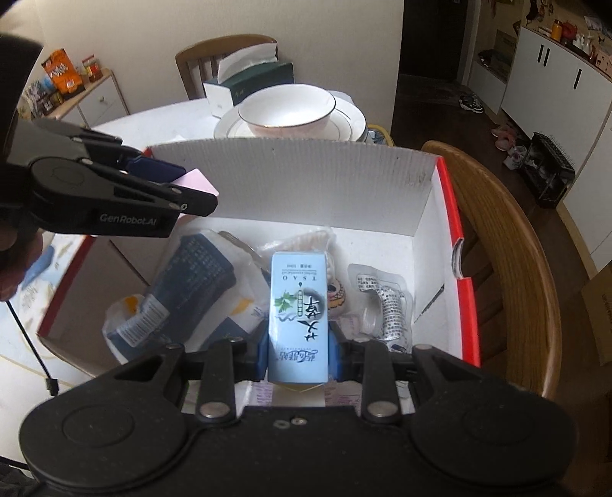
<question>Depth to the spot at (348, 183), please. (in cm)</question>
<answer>25.0 cm</answer>
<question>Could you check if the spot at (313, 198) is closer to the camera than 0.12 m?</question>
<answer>no</answer>
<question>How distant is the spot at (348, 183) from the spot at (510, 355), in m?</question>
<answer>0.262 m</answer>
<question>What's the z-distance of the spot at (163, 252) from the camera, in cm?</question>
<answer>30.0 cm</answer>
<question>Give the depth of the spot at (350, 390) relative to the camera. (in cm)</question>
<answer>18.5 cm</answer>
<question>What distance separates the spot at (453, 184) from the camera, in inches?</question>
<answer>14.2 in</answer>
